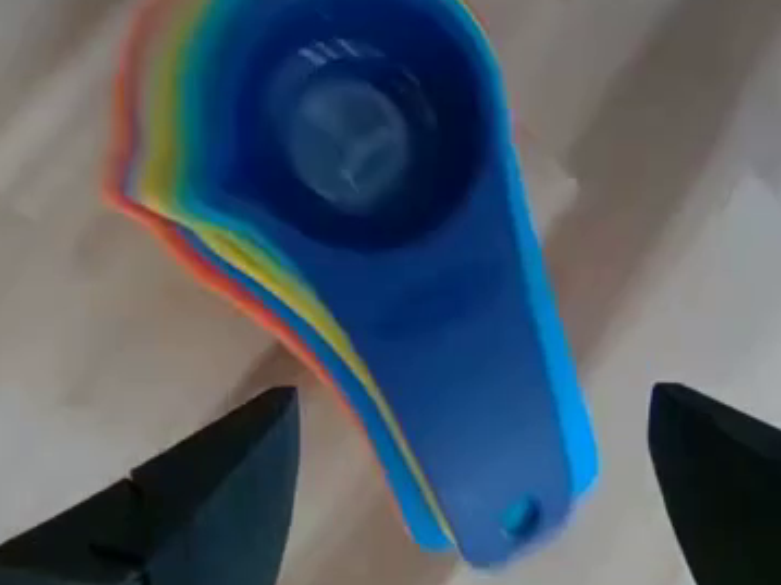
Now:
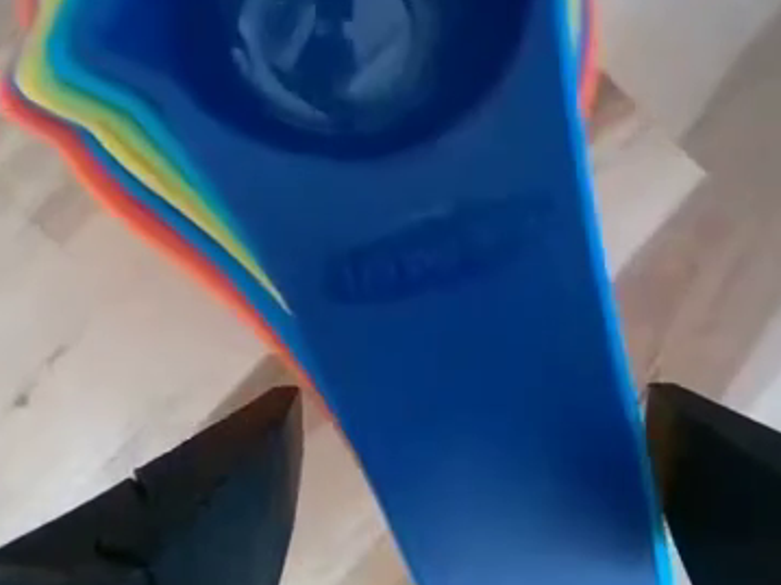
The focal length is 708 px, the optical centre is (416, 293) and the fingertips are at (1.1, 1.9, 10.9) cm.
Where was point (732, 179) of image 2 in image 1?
[599, 188]
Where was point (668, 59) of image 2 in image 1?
[554, 98]
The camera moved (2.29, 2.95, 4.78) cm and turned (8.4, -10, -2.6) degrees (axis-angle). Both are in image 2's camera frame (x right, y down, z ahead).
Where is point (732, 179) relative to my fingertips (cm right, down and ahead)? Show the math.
In image 1: (599, 188)
Lens distortion: small
Without the rotation = (599, 188) rotated by (-8.4, 10, 2.6) degrees = (738, 301)
Parallax in y = 301 − 179 = 122 px
Pixels from centre = 301 − 293 = 8 px
Depth = (focal length × move down − pixels from centre × move ahead) ÷ parallax = (708 × 2.95 − 8 × 4.78) ÷ 122 = (2088.6 − 38.24) ÷ 122 = 2050.36 ÷ 122 = 16.8 cm
Right of the camera = (x − centre x) × depth ÷ focal length = (732 − 416) × 16.8 ÷ 708 = 7.5 cm
Down from the camera = (y − centre y) × depth ÷ focal length = (179 − 293) × 16.8 ÷ 708 = -2.7 cm
From the fingertips = (right, down, depth) − fingertips = (7.5, -2.7, 16.8) − (1.1, 1.9, 10.9) = (6.4, -4.6, 5.9) cm
Is that point where the fingertips would close? no
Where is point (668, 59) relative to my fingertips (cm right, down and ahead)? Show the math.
In image 1: (554, 98)
Lens distortion: small
Without the rotation = (554, 98) rotated by (-8.4, 10, 2.6) degrees = (689, 209)
Parallax in y = 209 − 59 = 150 px
Pixels from centre = 209 − 293 = -84 px
Depth = (focal length × move down − pixels from centre × move ahead) ÷ parallax = (708 × 2.95 − (-84) × 4.78) ÷ 150 = (2088.6 − (-401.52)) ÷ 150 = 2490.12 ÷ 150 = 16.6 cm
Right of the camera = (x − centre x) × depth ÷ focal length = (668 − 416) × 16.6 ÷ 708 = 5.9 cm
Down from the camera = (y − centre y) × depth ÷ focal length = (59 − 293) × 16.6 ÷ 708 = -5.5 cm
From the fingertips = (right, down, depth) − fingertips = (5.9, -5.5, 16.6) − (1.1, 1.9, 10.9) = (4.8, -7.4, 5.7) cm
Is that point where the fingertips would close? no
